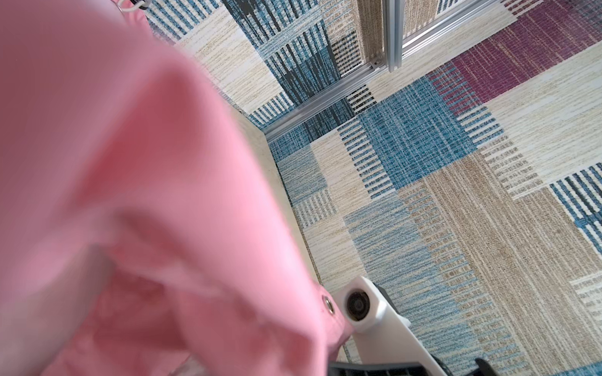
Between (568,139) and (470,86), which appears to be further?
(470,86)

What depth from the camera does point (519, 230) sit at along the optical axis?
1.746 ft

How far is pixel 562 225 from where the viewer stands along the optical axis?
0.510 meters

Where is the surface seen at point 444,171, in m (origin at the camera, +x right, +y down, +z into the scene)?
(0.331, -0.037, 0.599)

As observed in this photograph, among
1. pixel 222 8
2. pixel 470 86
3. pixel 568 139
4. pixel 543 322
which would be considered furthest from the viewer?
pixel 470 86

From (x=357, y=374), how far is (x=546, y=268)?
23.37 inches

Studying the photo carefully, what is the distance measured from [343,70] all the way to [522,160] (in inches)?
17.57

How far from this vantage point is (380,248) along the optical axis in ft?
2.029

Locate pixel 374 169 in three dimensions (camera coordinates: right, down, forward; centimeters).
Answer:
(18.6, -4.5, 65.6)

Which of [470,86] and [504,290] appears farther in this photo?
[470,86]

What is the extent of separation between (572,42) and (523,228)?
1.283 feet

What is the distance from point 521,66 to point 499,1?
0.173 metres

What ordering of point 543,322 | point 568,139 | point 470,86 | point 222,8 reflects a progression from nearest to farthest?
point 222,8 → point 543,322 → point 568,139 → point 470,86

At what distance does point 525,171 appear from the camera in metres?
0.545

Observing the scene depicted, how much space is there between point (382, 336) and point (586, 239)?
0.565 m

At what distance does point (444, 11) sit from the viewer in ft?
2.043

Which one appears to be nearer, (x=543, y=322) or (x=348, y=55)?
(x=543, y=322)

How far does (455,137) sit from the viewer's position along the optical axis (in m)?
0.603

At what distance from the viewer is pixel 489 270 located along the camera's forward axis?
0.538 meters

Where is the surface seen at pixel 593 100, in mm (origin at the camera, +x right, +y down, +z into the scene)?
(586, -165, 526)

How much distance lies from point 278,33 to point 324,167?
1.075 feet

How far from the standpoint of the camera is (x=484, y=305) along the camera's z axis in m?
0.531

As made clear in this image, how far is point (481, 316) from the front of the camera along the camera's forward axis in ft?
1.738
